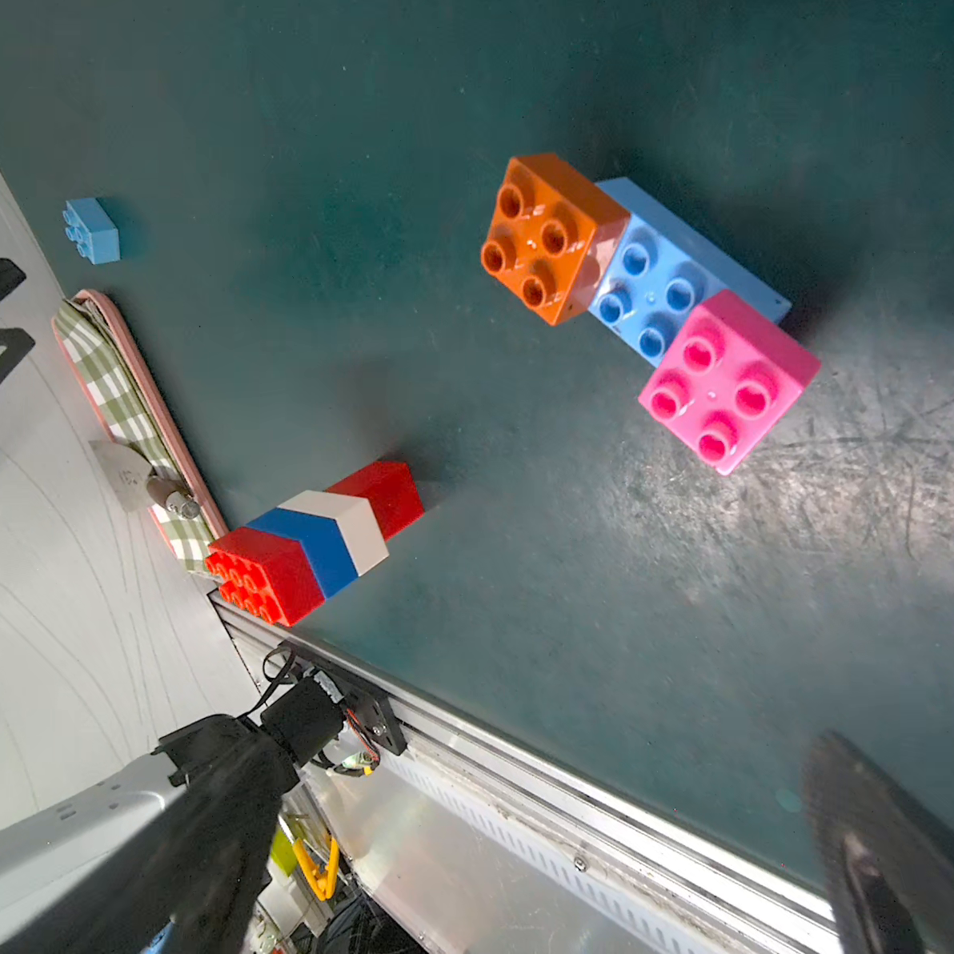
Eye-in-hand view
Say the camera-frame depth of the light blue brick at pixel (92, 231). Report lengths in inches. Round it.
The light blue brick at pixel (92, 231) sits about 17 in away.
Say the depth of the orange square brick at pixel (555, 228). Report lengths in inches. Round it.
The orange square brick at pixel (555, 228) sits about 6 in away.
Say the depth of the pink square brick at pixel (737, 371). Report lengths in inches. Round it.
The pink square brick at pixel (737, 371) sits about 5 in away.
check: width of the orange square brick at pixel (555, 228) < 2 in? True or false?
true
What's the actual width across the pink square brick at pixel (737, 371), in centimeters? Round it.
3 cm or so.
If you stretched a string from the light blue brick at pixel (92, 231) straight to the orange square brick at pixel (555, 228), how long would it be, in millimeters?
Looks like 453 mm.
